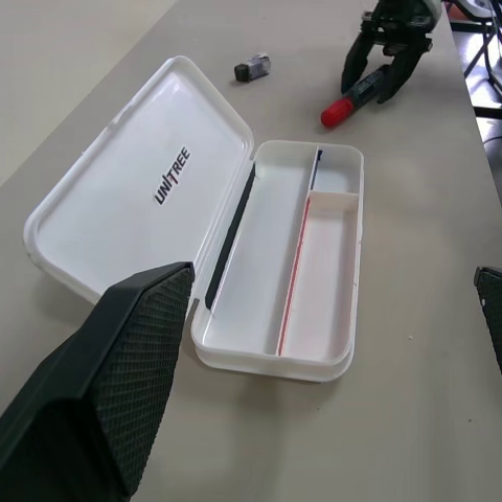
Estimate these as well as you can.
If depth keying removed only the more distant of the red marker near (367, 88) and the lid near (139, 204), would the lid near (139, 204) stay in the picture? yes
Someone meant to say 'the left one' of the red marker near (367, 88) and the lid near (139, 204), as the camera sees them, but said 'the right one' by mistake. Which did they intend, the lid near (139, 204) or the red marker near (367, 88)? the lid
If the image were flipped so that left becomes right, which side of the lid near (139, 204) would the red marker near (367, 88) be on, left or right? left
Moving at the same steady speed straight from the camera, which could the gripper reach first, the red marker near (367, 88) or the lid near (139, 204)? the lid
